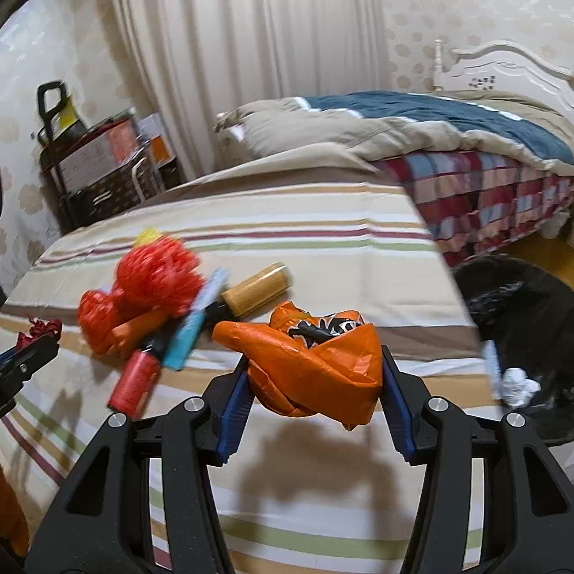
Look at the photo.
### Cutting the photo along a vertical line between the teal tube located at (194,322) and the crumpled orange wrapper, which half, left or right, would the teal tube located at (194,322) end up in?
Left

### Someone sees this photo reflected in a mirror. Which half, right or left, should they look at to find the part of the red-orange bag located at (96,315)?
Right

### Would the red-orange bag located at (96,315) sit on the right once the photo is rotated through 180 degrees?
Yes

